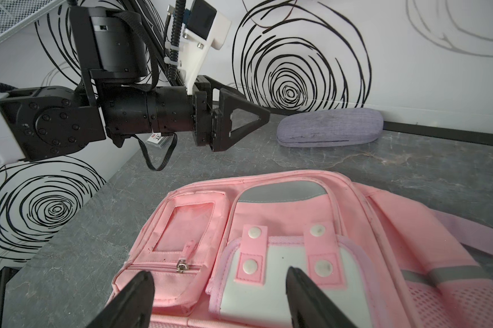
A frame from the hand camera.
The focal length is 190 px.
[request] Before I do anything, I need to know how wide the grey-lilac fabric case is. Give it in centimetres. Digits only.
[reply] 5.9
